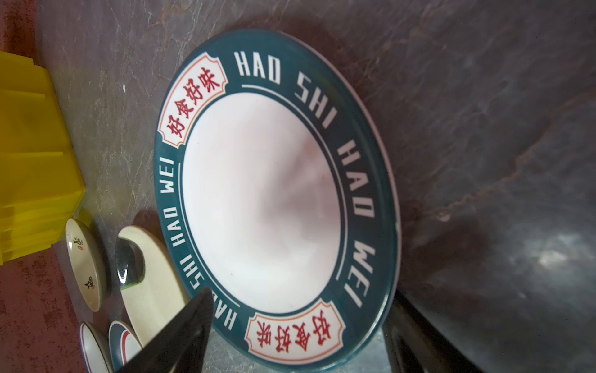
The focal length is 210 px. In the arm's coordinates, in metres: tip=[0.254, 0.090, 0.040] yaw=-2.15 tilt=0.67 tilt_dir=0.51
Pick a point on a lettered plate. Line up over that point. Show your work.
Lettered plate: pixel (276, 188)
Where the gripper would land: (315, 276)
Gap right in the picture ≈ -0.025 m
Gap up in the picture ≈ 0.042 m
Picture right, in the arm's axes = (cos(yaw), sin(yaw)) = (cos(-2.15), sin(-2.15)) = (-0.547, -0.837)
Picture up, in the arm's axes = (-sin(yaw), cos(yaw)) = (0.837, -0.547)
Move = gap right × picture right + gap up × picture up = -0.025 × (-0.547, -0.837) + 0.042 × (0.837, -0.547) = (0.049, -0.002) m
New position = tip + move = (0.254, 0.090) + (0.049, -0.002) = (0.303, 0.088) m
Length of the move = √(0.049² + (-0.002)²) = 0.049 m
Lined up before moving (within 0.02 m)? 0.049 ≥ 0.02, so no
